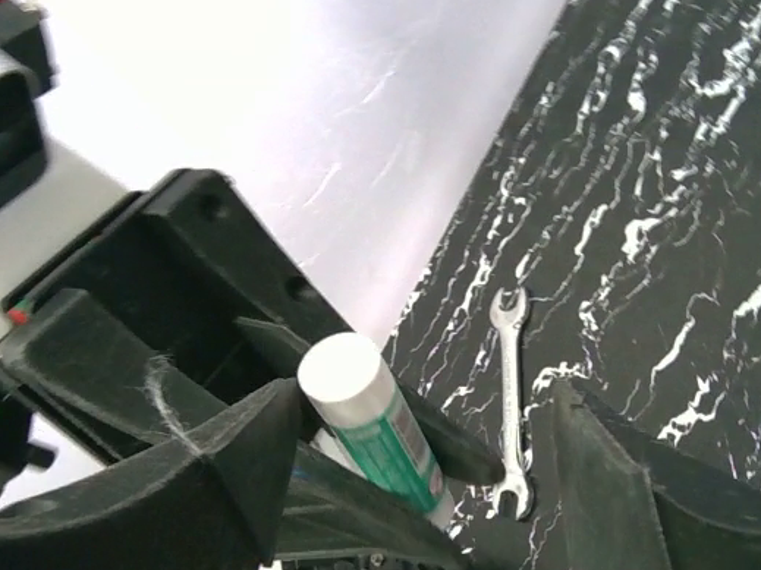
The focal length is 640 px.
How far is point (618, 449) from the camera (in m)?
0.098
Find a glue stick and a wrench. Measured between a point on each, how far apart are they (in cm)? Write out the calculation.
Glue stick: at (348, 386), depth: about 14.1 cm
Wrench: at (508, 320), depth: about 62.5 cm
Difference across the image: about 7.7 cm
Depth difference = 62.5 - 14.1 = 48.4 cm
Total distance = sqrt(difference across the image^2 + depth difference^2) = sqrt(7.7^2 + 48.4^2) = 49.0 cm
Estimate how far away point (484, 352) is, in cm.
64.7
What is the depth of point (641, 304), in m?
0.524
